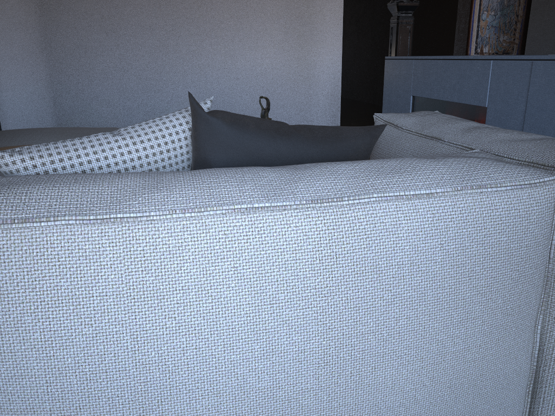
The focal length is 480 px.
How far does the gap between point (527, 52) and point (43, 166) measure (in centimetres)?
587

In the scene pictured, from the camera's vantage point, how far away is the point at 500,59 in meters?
2.52

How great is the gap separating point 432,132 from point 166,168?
802 mm

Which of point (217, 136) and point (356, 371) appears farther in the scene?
point (217, 136)

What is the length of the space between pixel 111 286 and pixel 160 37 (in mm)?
5233

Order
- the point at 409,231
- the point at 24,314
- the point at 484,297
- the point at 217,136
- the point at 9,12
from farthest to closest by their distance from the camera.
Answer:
the point at 9,12
the point at 217,136
the point at 484,297
the point at 409,231
the point at 24,314

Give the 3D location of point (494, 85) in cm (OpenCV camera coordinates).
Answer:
(116, -67, 257)

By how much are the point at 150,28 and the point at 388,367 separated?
17.5 feet

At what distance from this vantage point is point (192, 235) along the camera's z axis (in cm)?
72

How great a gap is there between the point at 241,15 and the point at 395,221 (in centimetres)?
527

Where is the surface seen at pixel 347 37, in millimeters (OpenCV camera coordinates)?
(1417, -3544, 9782)

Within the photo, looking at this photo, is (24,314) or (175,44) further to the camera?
(175,44)

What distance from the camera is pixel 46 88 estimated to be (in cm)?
530

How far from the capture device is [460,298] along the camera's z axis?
829 millimetres

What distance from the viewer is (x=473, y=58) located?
273cm

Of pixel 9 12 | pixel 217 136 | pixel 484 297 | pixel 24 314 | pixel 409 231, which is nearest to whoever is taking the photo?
pixel 24 314

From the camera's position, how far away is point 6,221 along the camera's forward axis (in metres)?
0.67

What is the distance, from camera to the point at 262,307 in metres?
0.75

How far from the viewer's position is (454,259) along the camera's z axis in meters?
0.82

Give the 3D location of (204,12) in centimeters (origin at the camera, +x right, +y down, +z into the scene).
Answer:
(-83, -224, 541)

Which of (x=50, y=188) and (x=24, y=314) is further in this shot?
(x=50, y=188)

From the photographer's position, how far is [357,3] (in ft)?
30.0

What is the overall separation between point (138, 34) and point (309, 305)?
17.3 ft
